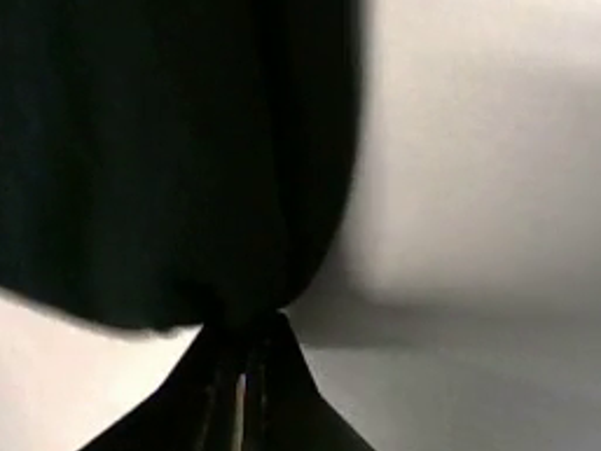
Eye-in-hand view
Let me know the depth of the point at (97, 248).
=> It's 151 millimeters away.
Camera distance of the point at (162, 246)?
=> About 139 millimeters from the camera.
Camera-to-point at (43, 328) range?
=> Looks like 205 millimeters.
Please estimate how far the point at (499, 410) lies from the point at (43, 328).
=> approx 116 millimeters
